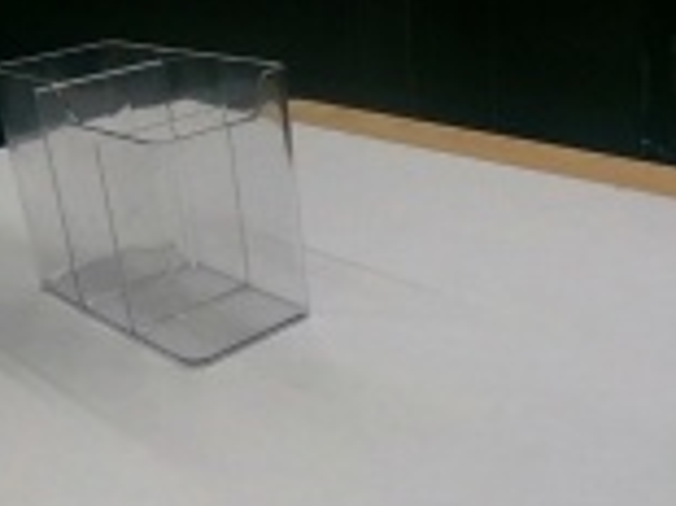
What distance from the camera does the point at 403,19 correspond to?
1.706 m

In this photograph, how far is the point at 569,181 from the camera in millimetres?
507

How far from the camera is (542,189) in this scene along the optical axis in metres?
0.501

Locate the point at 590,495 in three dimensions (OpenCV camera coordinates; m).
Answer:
(0.071, 0.068, 0.265)

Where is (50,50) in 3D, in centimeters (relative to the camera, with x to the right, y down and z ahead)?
(-40.3, -28.6, 133.5)

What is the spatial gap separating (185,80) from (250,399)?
144 millimetres

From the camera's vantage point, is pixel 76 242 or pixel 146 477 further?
pixel 76 242

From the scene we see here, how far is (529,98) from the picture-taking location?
68.38 inches

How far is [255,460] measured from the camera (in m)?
0.294

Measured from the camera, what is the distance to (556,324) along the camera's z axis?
36.0 cm

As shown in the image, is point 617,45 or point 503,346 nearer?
point 503,346

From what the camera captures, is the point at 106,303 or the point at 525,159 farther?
the point at 525,159

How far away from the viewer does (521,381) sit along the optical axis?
324mm

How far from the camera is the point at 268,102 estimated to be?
340 mm

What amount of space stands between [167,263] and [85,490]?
8.7 cm

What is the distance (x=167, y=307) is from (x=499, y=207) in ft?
0.651
